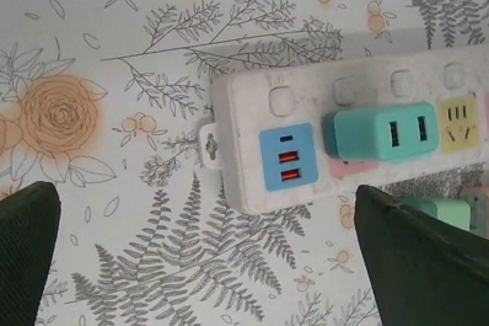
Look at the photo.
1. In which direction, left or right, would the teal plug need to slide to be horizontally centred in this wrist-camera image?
left
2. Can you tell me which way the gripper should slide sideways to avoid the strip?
left
